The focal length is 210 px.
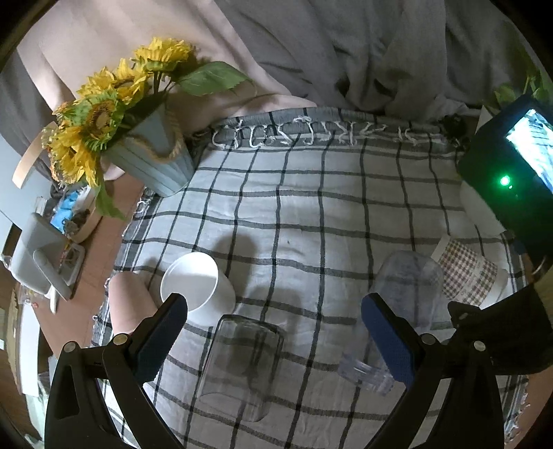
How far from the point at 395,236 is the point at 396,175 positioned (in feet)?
0.352

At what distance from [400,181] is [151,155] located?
0.379 metres

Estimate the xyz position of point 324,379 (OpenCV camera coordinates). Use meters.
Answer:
(0.051, 0.148, 0.175)

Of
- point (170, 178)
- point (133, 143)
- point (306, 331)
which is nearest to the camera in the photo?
point (306, 331)

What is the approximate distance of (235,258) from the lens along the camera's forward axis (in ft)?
0.883

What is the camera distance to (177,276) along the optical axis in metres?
0.210

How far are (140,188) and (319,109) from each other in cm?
42.5

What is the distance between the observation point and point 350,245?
0.242 metres

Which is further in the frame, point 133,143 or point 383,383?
point 133,143

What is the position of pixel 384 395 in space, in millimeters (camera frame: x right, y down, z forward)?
(114, 165, 149)

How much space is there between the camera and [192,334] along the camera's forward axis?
0.752ft

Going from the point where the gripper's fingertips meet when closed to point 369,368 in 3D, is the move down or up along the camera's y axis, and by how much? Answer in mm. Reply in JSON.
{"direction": "down", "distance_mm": 70}

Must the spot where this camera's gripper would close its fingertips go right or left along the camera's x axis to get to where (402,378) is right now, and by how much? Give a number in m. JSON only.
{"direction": "right", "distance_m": 0.050}

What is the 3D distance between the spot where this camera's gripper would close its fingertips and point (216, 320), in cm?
11.3

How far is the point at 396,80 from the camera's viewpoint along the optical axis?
0.207 meters

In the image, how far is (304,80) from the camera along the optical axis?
1.031 feet

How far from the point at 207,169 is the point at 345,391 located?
40.8 cm

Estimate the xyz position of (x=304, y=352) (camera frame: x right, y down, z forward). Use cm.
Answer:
(3.1, 12.2, 19.5)

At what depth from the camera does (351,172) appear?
29.6 cm

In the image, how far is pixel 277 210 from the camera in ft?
0.953

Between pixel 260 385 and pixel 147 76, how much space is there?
0.375 meters

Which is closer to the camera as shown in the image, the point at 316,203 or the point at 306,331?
the point at 306,331

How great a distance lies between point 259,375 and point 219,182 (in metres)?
0.298

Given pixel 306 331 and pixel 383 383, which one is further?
pixel 306 331

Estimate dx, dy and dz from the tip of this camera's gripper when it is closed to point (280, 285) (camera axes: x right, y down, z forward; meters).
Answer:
(0.008, 0.023, 0.108)

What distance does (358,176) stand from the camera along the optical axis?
0.290 meters

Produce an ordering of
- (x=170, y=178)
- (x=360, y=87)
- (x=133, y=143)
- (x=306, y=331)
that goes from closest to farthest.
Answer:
(x=306, y=331)
(x=133, y=143)
(x=360, y=87)
(x=170, y=178)
